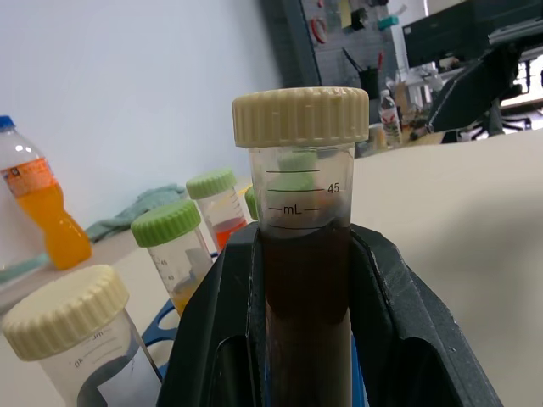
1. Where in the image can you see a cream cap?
x=301, y=120
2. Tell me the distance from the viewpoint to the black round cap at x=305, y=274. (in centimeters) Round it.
Not in the image.
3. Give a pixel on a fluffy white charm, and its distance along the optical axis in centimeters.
Not in the image.
